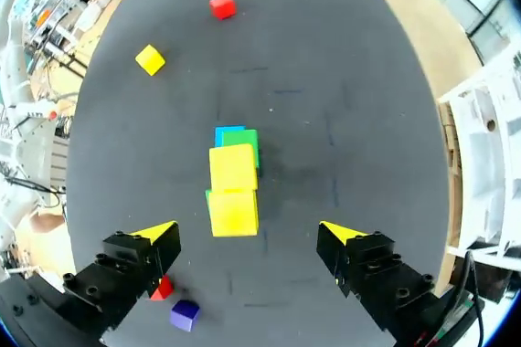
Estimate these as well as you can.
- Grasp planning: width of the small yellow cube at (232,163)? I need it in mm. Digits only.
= 31
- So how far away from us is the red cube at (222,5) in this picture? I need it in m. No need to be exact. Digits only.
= 0.23
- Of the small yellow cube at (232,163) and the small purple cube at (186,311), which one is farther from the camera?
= small purple cube
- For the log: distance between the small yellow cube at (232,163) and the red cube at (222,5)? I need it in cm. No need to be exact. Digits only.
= 27
